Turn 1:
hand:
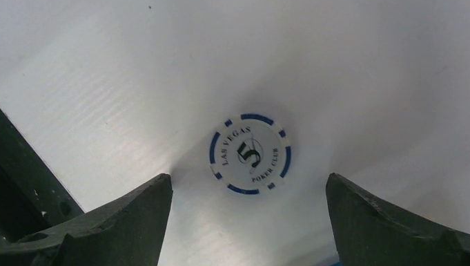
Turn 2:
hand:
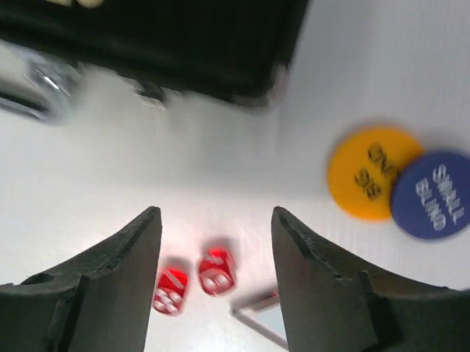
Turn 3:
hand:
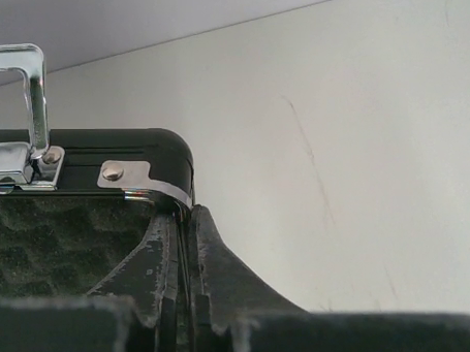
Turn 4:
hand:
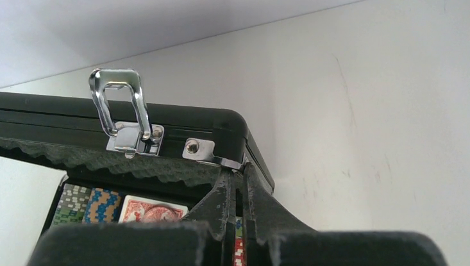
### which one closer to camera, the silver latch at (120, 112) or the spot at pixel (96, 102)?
the spot at pixel (96, 102)

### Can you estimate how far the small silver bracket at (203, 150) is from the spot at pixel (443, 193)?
319 mm

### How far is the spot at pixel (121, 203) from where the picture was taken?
358 mm

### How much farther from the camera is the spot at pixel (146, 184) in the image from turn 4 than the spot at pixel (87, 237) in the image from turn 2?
149 mm

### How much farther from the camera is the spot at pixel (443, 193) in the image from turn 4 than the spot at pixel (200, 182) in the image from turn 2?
130 mm

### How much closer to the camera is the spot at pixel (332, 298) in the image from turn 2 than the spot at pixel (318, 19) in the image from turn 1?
70 mm

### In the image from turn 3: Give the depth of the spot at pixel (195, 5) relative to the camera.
368 mm

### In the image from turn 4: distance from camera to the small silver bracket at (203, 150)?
128 mm

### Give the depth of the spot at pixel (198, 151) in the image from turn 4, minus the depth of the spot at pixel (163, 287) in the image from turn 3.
46 mm

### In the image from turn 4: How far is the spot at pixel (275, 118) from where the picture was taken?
382 mm

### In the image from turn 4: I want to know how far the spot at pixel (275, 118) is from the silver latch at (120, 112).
263 mm

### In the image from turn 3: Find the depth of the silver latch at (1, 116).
371 mm

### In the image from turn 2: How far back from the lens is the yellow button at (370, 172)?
169 mm

